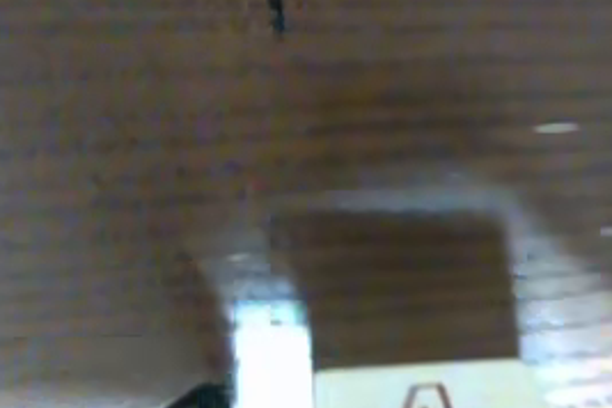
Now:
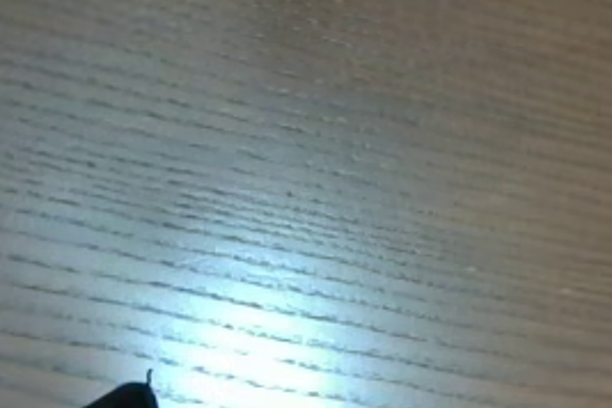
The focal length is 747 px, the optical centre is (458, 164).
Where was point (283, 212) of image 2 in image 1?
out of view
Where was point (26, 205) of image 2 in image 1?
out of view
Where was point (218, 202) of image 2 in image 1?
out of view
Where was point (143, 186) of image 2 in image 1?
out of view
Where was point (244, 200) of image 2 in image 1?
out of view
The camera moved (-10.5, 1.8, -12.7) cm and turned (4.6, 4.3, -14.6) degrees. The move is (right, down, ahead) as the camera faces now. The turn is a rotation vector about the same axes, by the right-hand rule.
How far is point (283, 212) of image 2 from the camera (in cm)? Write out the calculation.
In image 1: out of view, so can't triangulate
Depth by eye ~ 20.0 cm
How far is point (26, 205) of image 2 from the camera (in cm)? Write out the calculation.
In image 1: out of view, so can't triangulate
Depth by eye ~ 18.6 cm
